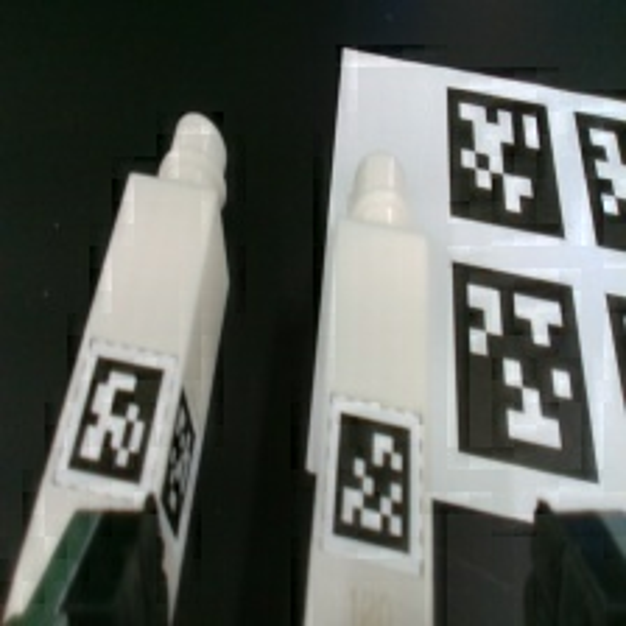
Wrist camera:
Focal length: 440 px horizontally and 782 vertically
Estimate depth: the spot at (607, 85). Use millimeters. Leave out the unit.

223

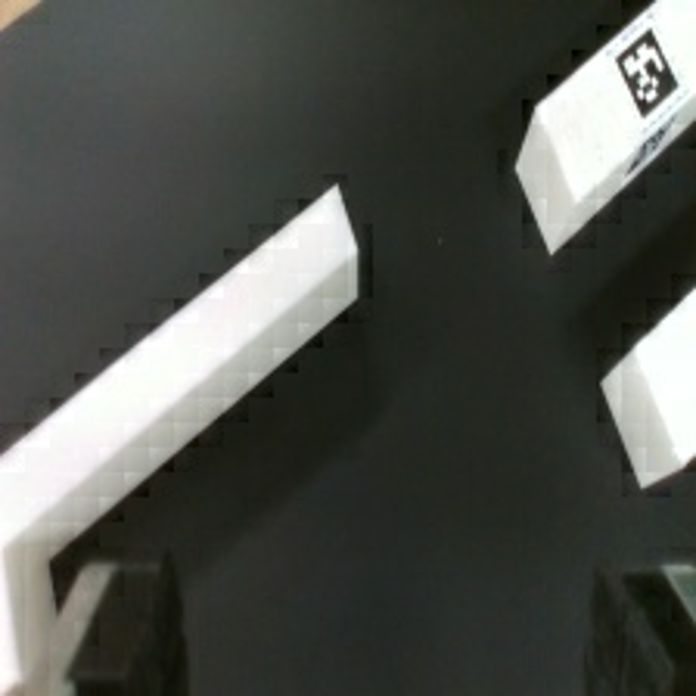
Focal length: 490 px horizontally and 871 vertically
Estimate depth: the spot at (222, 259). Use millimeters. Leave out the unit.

240

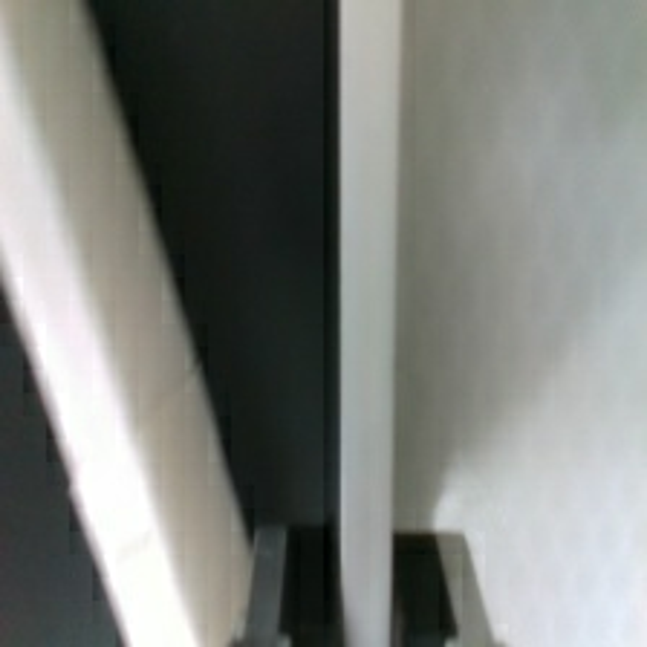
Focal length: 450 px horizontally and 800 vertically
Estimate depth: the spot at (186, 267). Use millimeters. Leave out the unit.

130

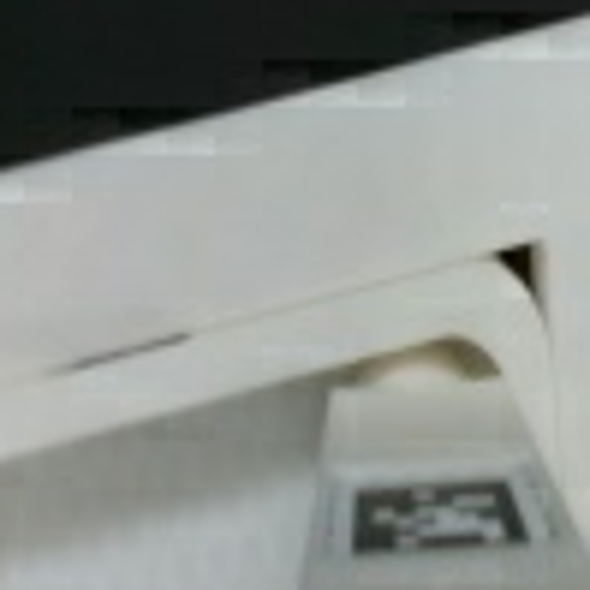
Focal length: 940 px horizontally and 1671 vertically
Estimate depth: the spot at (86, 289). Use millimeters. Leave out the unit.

169

